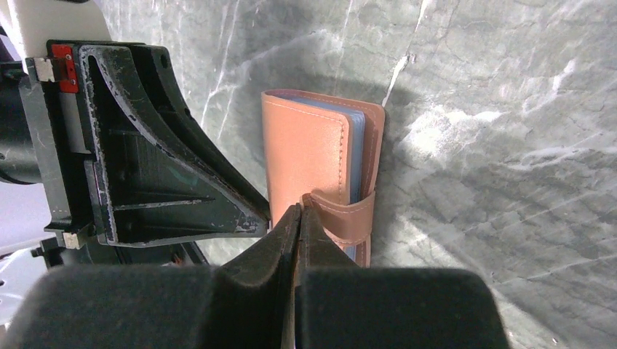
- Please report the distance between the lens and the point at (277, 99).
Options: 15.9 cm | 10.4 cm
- 15.9 cm
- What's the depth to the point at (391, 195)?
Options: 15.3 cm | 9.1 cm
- 15.3 cm
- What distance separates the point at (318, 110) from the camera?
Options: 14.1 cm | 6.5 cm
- 14.1 cm
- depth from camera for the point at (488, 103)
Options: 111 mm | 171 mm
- 111 mm
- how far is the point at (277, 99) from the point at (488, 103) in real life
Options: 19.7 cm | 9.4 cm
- 9.4 cm
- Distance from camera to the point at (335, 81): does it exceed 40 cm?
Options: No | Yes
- No
